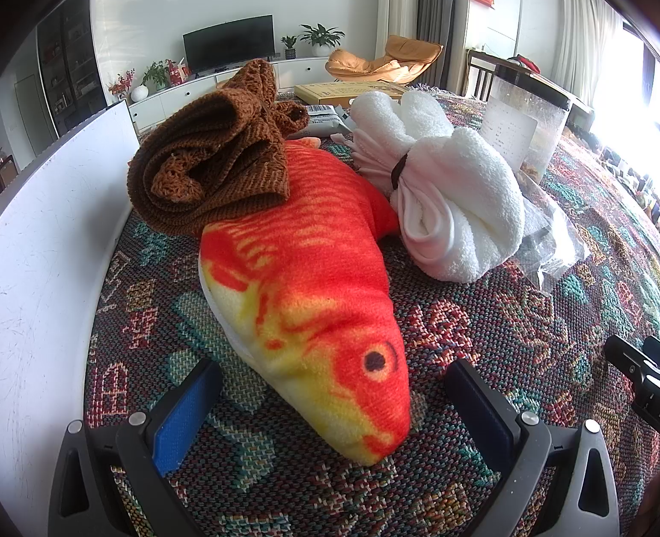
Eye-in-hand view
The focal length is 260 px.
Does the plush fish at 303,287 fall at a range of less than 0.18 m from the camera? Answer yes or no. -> yes
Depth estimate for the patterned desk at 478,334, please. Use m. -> ~0.117 m
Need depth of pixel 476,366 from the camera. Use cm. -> ~10.6 cm
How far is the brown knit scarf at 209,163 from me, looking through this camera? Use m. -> ~0.107 m
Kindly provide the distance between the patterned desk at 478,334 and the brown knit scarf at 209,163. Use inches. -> ~6.2 in
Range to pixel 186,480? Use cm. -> ~7.2 cm
